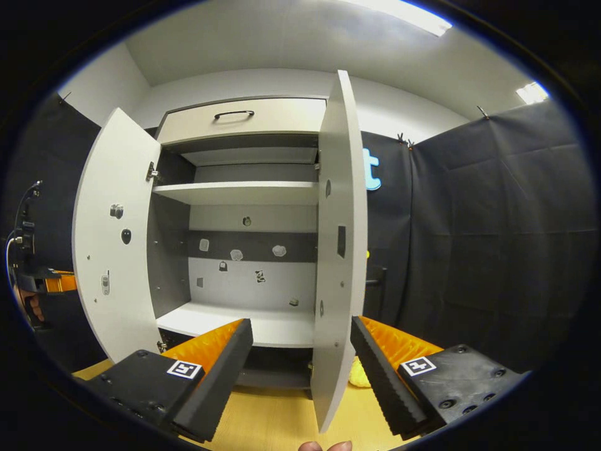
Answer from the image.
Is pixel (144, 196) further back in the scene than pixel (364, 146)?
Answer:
Nope.
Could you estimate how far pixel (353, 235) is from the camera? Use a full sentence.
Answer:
Pixel (353, 235) appears at a camera distance of 19.8cm.
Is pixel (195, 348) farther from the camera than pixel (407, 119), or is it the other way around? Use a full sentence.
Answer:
Depth comparison of pixel (195, 348) and pixel (407, 119): the farther is pixel (407, 119).
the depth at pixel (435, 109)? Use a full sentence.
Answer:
Seen from the camera, pixel (435, 109) lies at a depth of 136.1cm.
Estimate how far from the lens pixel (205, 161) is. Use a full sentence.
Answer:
By my estimate, pixel (205, 161) is 65.4cm from the camera.
